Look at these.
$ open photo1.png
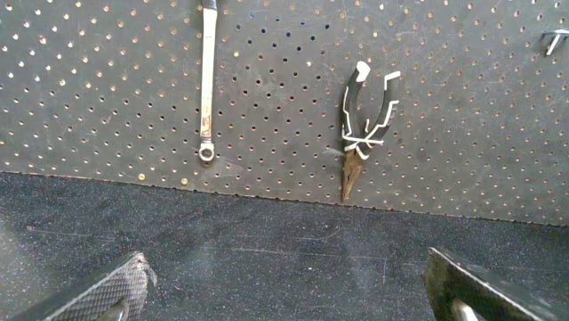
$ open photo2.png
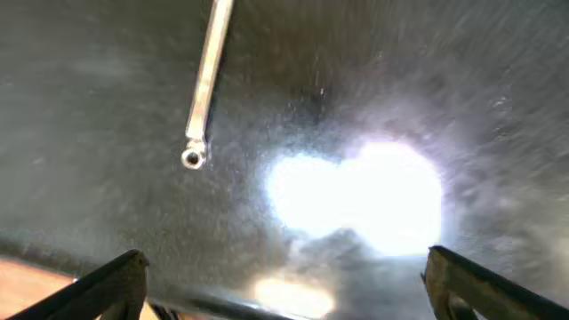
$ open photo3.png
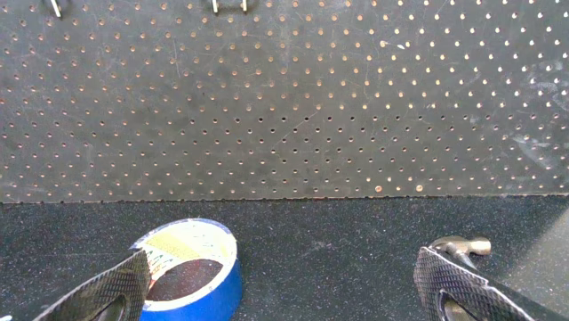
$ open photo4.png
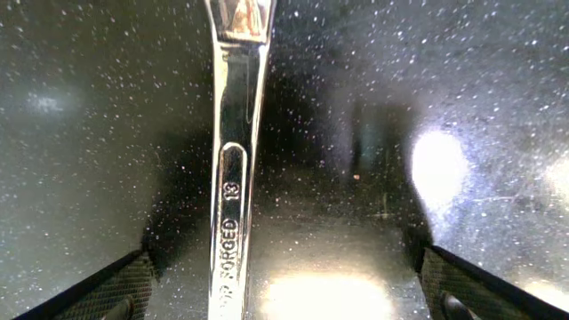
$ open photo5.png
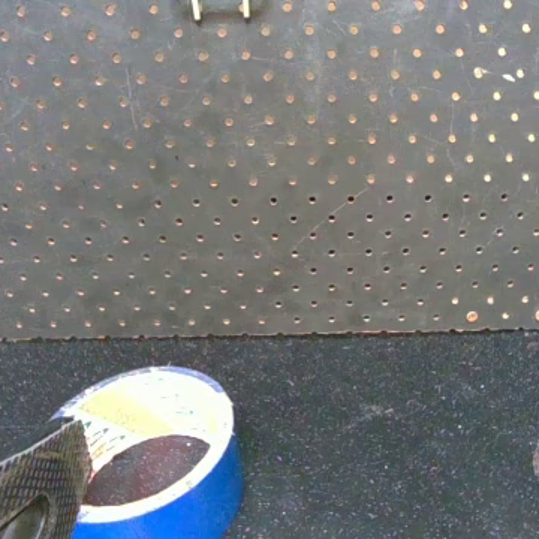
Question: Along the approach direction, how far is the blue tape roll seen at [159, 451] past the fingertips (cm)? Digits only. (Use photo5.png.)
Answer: 12.1

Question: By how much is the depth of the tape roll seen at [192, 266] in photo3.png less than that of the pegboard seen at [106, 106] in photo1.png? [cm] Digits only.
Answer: 4.5

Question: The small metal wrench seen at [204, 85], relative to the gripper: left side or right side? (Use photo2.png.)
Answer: left

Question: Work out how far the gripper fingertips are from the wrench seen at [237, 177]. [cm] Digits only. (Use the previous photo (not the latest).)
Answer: 3.4

